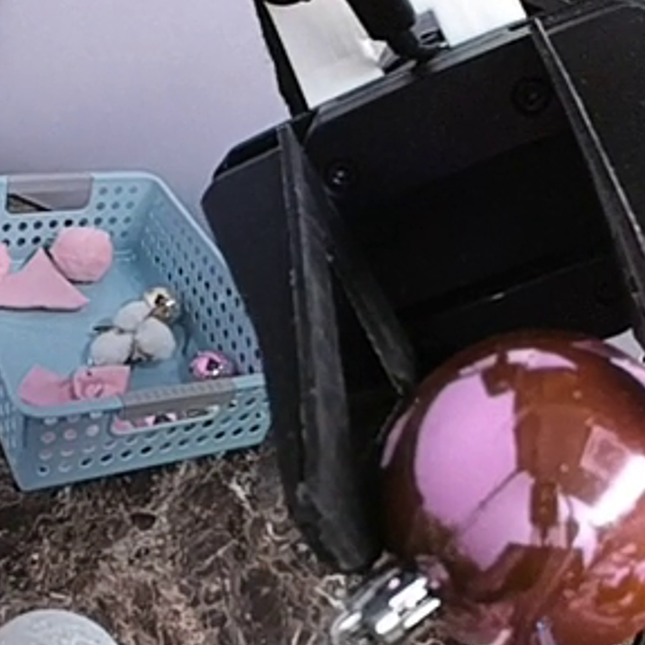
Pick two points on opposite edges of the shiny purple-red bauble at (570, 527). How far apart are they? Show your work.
True span ≈ 4.5 cm
Edges: (450, 361), (642, 627)
Span in pixels = sqrt((642 - 450)^2 + (627 - 361)^2) = 328 px
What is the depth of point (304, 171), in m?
0.133
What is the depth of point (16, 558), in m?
0.436
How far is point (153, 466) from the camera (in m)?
0.532
